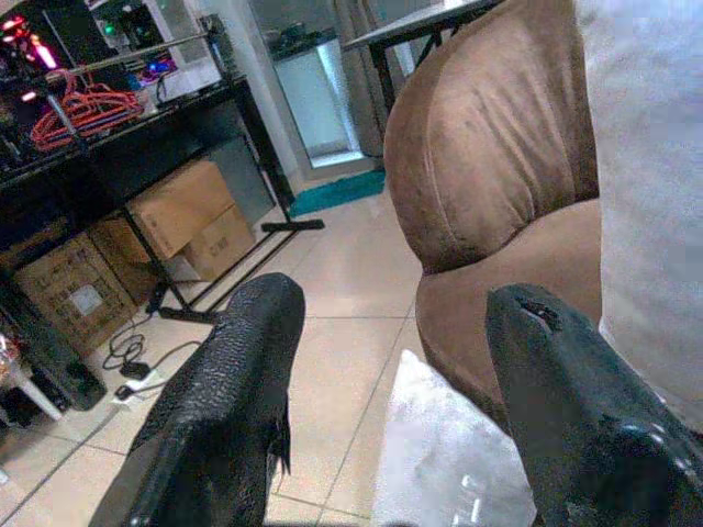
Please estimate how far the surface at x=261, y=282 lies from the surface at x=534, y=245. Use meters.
Roughly 0.68m
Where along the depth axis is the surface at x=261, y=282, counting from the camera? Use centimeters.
Roughly 10cm
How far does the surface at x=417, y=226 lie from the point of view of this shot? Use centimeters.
Roughly 71cm
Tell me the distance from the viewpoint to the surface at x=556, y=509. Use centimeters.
Roughly 7cm
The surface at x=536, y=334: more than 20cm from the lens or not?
No
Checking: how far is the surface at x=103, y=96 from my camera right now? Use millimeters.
Roughly 1325mm
